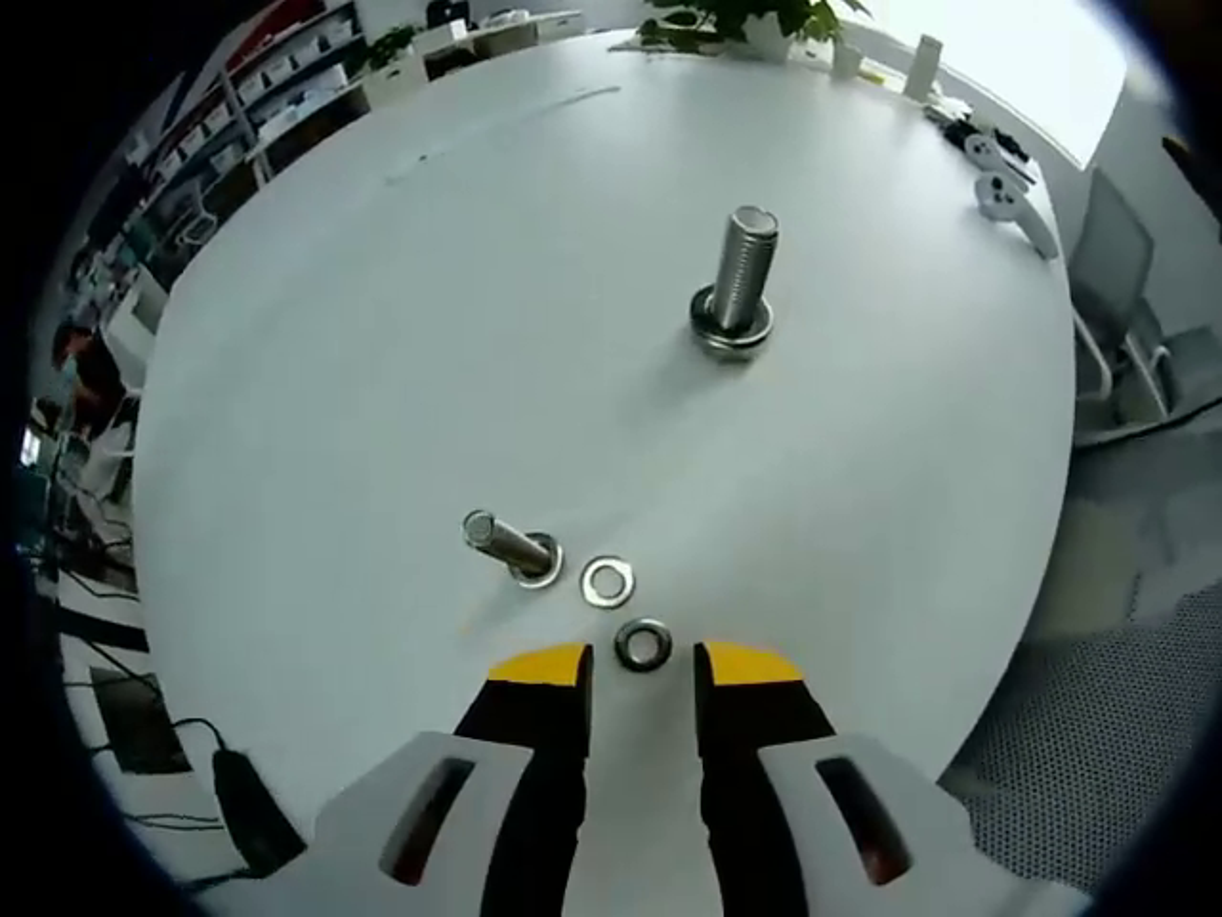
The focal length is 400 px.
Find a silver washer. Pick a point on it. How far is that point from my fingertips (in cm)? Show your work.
Where the fingertips would meet: pixel (628, 622), depth ≈ 12.4 cm
Silver washer: pixel (608, 581), depth ≈ 13.7 cm
Forward = object depth - fingertip depth = 13.7 - 12.4 = 1.3 cm
Right of the fingertips ≈ -0.7 cm
Down from the fingertips ≈ -1.0 cm
Total distance = sqrt(forward^2 + right^2 + down^2) = sqrt(1.3^2 + (-0.7)^2 + (-1.0)^2) = 1.8 cm
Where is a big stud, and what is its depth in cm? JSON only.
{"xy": [737, 283], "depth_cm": 13.4}
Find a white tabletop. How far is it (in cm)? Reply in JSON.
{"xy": [382, 325], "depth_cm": 18.5}
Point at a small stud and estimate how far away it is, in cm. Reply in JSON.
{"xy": [508, 545], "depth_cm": 9.8}
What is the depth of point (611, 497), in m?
0.15
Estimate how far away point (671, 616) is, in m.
0.13
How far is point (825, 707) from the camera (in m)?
0.12
